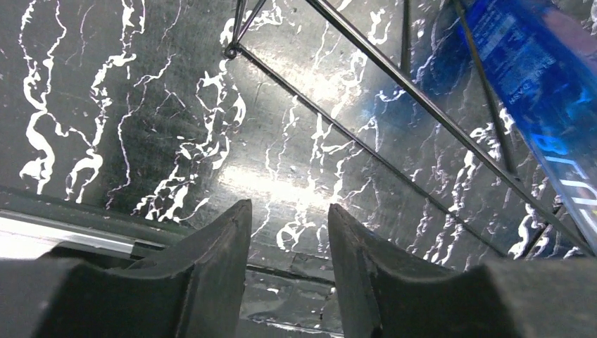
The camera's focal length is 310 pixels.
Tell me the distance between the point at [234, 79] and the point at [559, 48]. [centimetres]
~26.9 cm
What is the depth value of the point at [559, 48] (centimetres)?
~22.7 cm
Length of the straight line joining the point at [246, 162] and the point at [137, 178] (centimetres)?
~10.9 cm
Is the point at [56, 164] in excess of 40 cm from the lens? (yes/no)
no
